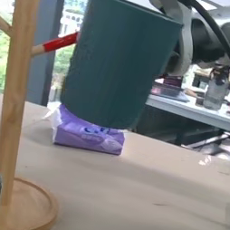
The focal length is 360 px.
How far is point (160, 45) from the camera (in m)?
0.29
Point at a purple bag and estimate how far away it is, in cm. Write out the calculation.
Location: (88, 134)
Opposite edges: (52, 121), (121, 151)
Apparent span = sqrt((121 - 52)**2 + (151 - 121)**2) = 75 px
Real span ~ 12.4 cm
Distance = focal length * real span / apparent span = 360 * 12.4 / 75 = 59.5 cm
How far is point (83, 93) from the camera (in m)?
0.30
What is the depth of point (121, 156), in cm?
59.7
